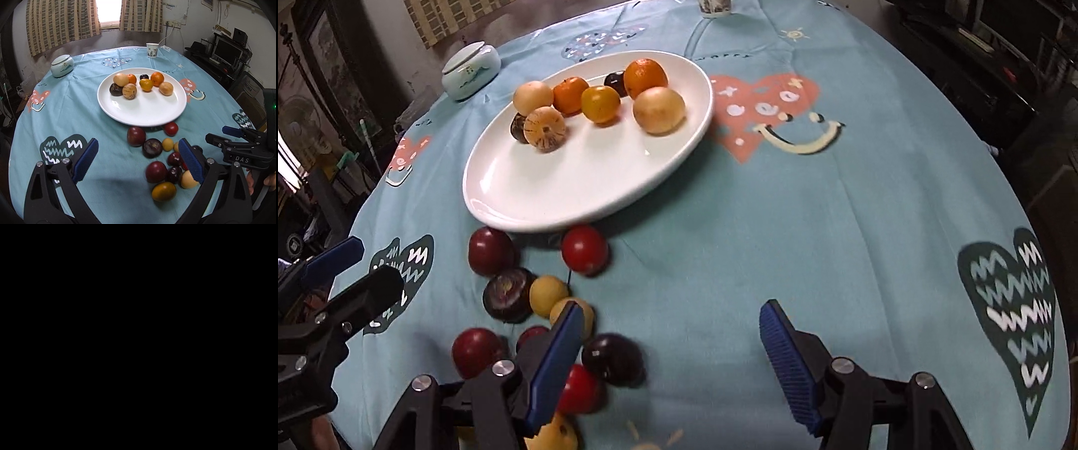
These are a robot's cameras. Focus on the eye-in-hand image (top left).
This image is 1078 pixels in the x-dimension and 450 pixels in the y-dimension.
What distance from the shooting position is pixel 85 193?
5.27 inches

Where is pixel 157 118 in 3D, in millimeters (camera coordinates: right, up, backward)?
(48, -23, -261)

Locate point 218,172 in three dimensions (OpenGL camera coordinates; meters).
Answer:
(0.059, -0.047, -0.050)

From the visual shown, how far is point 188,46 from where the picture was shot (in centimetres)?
117.6

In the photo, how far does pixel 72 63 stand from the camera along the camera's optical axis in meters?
0.43

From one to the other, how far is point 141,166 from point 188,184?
98 millimetres

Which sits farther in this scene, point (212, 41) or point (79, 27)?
point (212, 41)

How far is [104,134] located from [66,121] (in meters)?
0.12

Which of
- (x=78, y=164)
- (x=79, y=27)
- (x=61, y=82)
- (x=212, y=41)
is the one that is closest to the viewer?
(x=78, y=164)

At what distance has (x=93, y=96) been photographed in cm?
31.7

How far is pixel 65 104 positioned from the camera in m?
0.29

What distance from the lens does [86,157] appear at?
83 millimetres

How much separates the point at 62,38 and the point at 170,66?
1.06 m

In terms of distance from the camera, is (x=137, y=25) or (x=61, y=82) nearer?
(x=61, y=82)

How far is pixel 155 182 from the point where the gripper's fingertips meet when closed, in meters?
0.10

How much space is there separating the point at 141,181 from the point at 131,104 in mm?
198

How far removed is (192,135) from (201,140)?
0.094 feet

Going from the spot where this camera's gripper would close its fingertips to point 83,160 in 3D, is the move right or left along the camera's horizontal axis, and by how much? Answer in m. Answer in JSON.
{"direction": "left", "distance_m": 0.047}

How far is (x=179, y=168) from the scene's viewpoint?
163 millimetres

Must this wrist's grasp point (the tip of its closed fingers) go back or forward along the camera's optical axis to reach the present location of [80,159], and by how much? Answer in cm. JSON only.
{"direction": "back", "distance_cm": 5.7}

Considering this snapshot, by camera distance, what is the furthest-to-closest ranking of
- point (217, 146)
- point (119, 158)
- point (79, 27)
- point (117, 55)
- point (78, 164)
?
1. point (79, 27)
2. point (117, 55)
3. point (119, 158)
4. point (217, 146)
5. point (78, 164)

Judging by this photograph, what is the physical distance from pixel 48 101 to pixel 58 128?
0.529 ft

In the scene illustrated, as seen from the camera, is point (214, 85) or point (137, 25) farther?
point (137, 25)

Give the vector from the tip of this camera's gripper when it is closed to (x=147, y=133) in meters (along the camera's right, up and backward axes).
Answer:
(0.023, -0.021, -0.109)

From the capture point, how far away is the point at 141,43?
107.4cm

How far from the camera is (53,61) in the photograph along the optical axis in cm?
37.2

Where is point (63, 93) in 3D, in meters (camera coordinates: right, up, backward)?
(-0.277, 0.057, -0.321)
